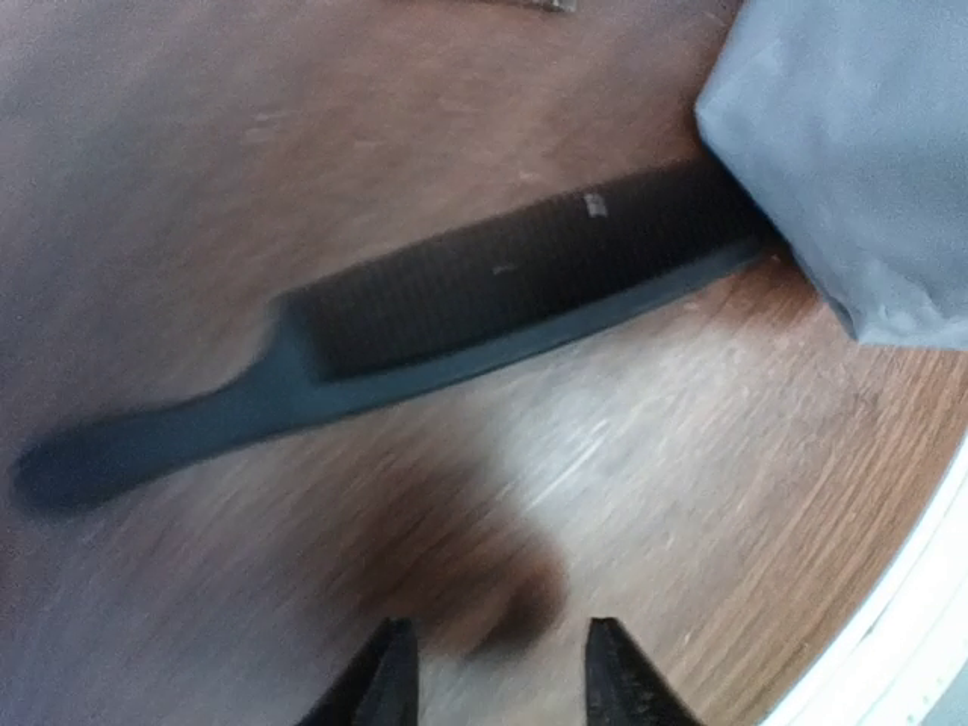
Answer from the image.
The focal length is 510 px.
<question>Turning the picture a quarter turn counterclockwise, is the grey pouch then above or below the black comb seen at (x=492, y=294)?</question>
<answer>Above.</answer>
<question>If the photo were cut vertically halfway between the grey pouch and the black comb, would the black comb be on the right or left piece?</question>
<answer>Left.</answer>
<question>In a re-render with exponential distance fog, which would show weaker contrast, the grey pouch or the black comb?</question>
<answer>The black comb.</answer>
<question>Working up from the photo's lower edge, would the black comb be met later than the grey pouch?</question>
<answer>No.</answer>
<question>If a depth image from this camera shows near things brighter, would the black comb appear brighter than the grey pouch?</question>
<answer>No.</answer>
